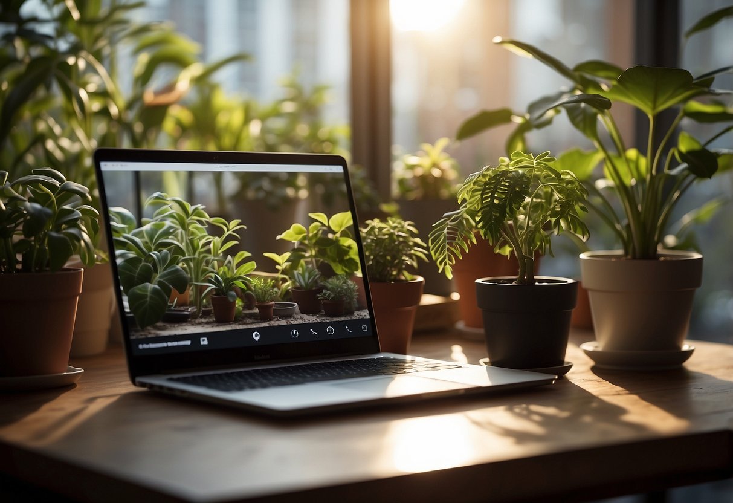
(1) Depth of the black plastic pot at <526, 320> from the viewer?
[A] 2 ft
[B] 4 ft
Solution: [B] 4 ft
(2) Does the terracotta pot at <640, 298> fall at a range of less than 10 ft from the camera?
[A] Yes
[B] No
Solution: [A] Yes
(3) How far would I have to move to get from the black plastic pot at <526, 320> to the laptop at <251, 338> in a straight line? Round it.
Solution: 1 ft.
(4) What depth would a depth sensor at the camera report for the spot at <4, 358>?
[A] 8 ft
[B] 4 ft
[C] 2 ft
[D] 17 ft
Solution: [B] 4 ft
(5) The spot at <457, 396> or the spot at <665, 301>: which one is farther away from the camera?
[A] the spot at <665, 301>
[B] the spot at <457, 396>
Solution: [A] the spot at <665, 301>
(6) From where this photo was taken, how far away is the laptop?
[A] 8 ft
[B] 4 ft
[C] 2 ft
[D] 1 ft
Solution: [B] 4 ft
